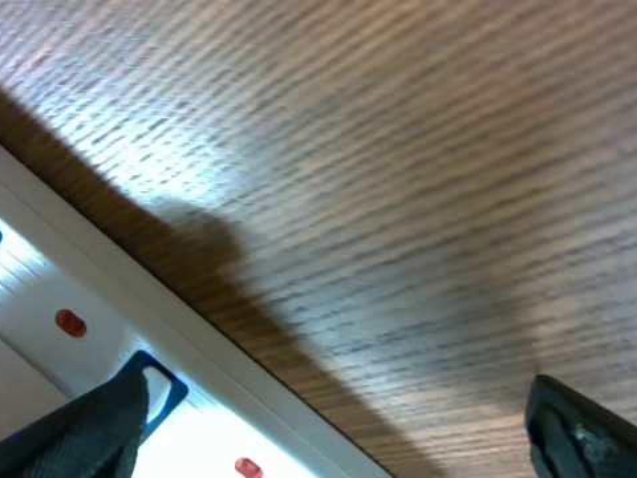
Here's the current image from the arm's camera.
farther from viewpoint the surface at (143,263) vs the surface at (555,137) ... the surface at (143,263)
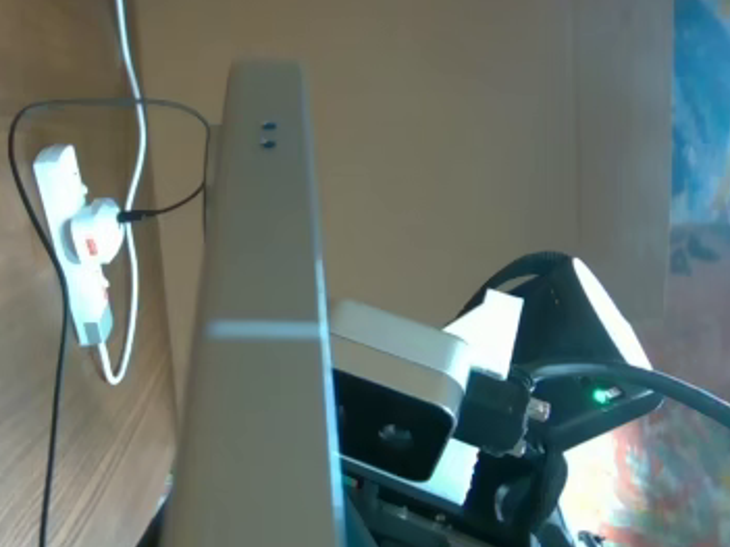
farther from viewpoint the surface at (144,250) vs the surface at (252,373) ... the surface at (144,250)
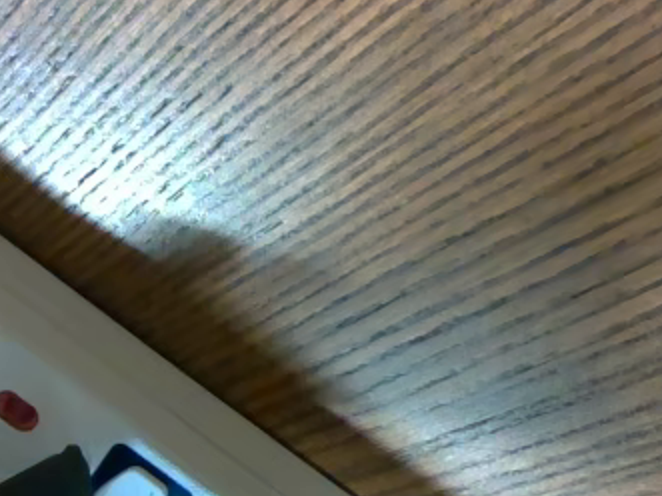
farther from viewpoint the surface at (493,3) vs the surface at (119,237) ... the surface at (119,237)
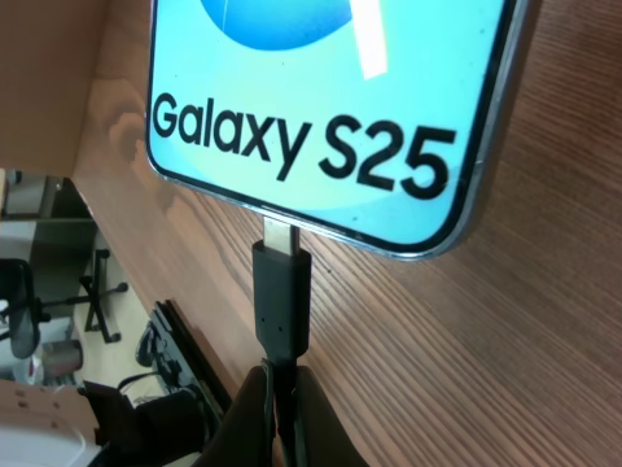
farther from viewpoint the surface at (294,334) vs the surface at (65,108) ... the surface at (65,108)
